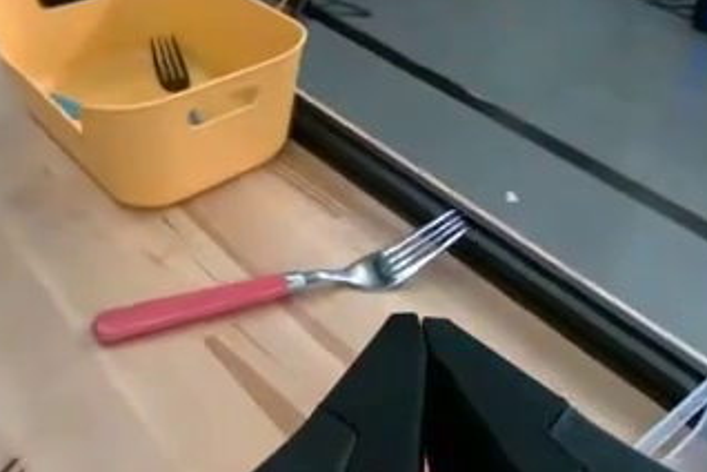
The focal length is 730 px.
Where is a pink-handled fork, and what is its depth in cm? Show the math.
Location: (387, 266)
Opposite edges: (98, 342), (459, 239)
Size in pixels = sqrt((459 - 98)**2 + (342 - 239)**2) = 375 px
True size ~ 18.9 cm
Distance from the camera = focal length * true size / size in pixels = 730 * 18.9 / 375 = 36.8 cm
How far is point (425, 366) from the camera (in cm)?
8.6
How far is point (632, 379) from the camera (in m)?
0.337
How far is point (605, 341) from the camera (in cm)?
34.5
